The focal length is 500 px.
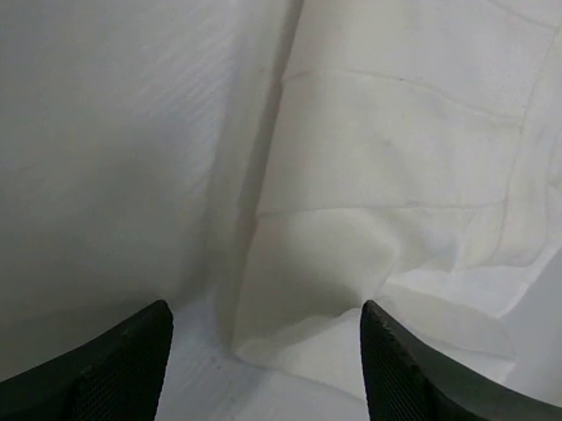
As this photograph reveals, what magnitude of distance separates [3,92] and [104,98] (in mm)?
22

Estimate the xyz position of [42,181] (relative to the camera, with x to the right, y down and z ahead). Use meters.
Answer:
(-0.057, -0.007, 0.120)

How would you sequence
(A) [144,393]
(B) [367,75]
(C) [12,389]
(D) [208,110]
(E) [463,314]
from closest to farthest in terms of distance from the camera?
(C) [12,389] → (A) [144,393] → (D) [208,110] → (B) [367,75] → (E) [463,314]

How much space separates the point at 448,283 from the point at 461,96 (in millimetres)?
81

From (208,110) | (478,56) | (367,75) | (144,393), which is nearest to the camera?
(144,393)

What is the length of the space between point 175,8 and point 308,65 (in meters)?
0.046

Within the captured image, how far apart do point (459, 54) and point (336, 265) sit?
0.094 metres

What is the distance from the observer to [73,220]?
126mm

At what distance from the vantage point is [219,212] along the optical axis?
15.2 cm

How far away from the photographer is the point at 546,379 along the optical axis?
0.336 m

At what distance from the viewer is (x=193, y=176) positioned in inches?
5.67

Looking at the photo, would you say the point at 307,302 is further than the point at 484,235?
No

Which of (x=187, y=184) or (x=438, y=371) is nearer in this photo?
(x=438, y=371)

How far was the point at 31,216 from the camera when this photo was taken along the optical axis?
120mm

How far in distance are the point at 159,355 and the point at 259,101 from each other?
0.079 m

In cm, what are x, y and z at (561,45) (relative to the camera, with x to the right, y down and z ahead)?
(12.8, -7.5, 23.5)

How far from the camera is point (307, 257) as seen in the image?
0.174 metres

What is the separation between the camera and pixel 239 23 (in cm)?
14.4

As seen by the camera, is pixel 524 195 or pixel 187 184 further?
pixel 524 195

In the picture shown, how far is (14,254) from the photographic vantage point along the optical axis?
119mm

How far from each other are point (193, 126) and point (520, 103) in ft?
0.513

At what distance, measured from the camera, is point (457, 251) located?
0.214 metres

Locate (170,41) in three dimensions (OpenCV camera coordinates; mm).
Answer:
(-29, -43, 133)
